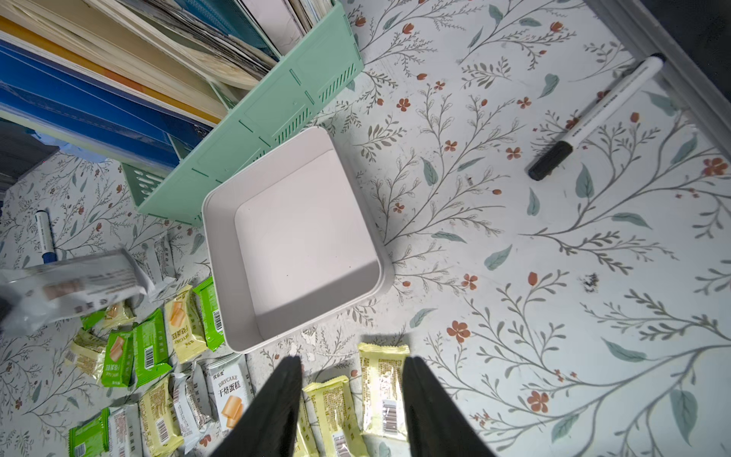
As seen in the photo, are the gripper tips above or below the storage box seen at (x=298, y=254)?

Below

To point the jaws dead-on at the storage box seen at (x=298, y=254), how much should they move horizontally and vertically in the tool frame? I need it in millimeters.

left 74 and down 90

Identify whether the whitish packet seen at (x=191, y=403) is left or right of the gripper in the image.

left

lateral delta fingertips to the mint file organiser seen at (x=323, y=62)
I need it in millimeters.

left 41

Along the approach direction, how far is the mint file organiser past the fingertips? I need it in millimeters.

301

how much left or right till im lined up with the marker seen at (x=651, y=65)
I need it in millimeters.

right 269

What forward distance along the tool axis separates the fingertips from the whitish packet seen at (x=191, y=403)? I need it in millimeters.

119

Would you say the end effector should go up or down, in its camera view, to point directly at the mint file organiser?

up

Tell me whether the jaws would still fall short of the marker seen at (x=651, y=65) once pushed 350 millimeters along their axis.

Nope

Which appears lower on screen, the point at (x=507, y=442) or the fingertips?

The point at (x=507, y=442)

